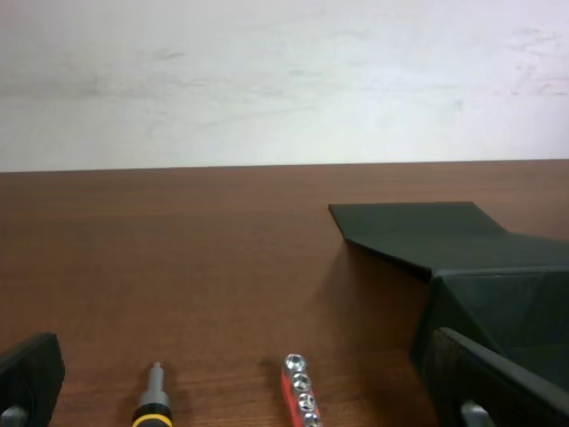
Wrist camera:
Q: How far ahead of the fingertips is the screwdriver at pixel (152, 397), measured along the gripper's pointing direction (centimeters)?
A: 10.0 cm
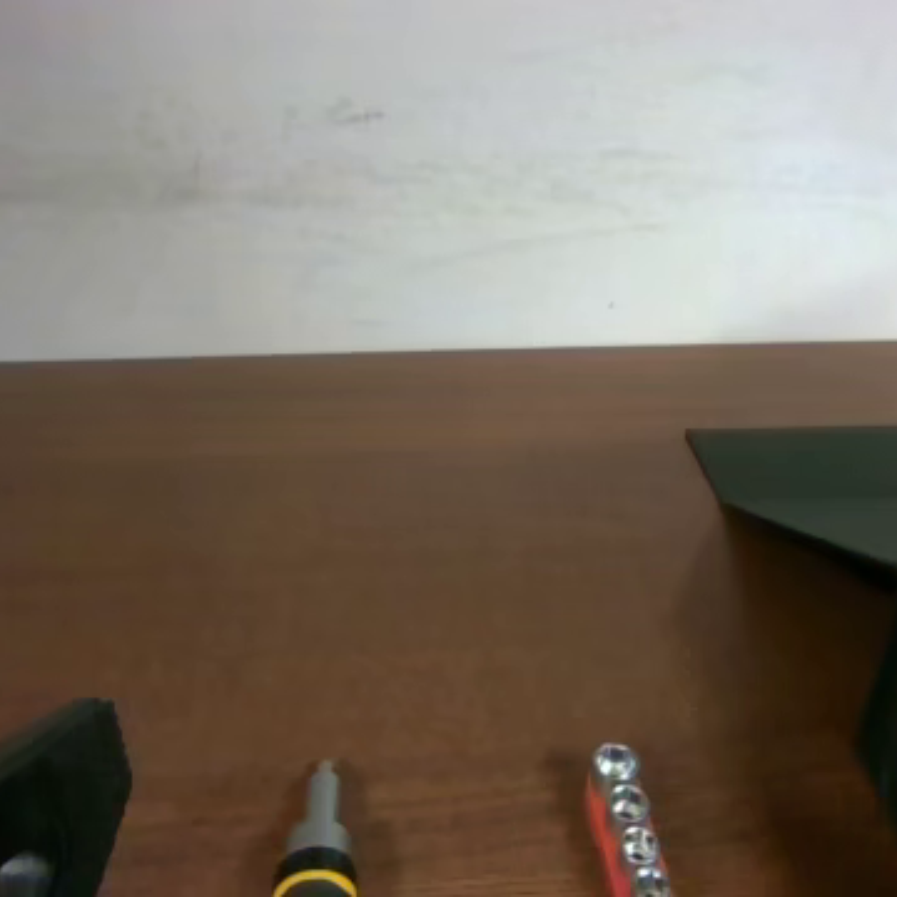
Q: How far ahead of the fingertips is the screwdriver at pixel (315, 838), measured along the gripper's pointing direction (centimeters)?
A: 9.9 cm
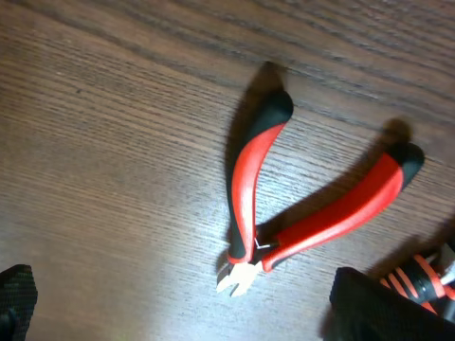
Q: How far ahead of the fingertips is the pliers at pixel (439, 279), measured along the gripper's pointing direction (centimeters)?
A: 3.6 cm
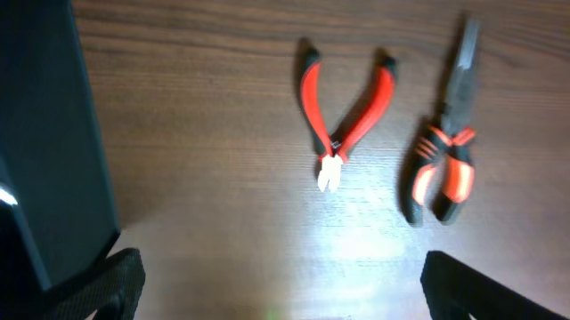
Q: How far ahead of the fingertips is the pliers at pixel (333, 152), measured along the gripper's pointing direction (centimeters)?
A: 13.5 cm
